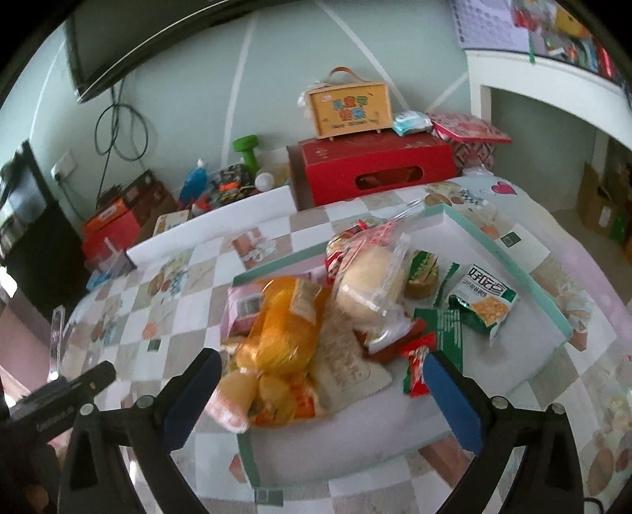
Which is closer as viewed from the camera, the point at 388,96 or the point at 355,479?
the point at 355,479

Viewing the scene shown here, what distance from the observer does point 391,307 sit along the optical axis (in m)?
0.158

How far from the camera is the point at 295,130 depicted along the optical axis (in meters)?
0.595

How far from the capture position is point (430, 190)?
36.4 cm

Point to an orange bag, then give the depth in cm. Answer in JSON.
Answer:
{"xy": [288, 320], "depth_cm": 16.3}

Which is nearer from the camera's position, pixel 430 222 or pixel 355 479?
pixel 355 479

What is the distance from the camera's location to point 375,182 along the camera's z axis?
0.460 meters

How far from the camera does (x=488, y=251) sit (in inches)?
8.99

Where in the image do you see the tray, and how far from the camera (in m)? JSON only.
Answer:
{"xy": [520, 329], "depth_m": 0.170}

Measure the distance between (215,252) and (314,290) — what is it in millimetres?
250

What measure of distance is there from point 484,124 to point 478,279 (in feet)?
1.890

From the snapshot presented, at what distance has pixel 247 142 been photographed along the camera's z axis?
1.798ft

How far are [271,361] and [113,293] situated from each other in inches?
18.36

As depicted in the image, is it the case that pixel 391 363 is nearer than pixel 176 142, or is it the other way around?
pixel 391 363

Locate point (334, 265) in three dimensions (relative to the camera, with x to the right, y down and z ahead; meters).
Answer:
(0.014, -0.012, 0.224)

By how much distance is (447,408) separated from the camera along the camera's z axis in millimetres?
76

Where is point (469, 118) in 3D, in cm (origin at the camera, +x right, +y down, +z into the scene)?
(42.0, -45.1, 47.8)

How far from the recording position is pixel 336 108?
48.2cm

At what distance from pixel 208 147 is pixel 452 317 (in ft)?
2.407
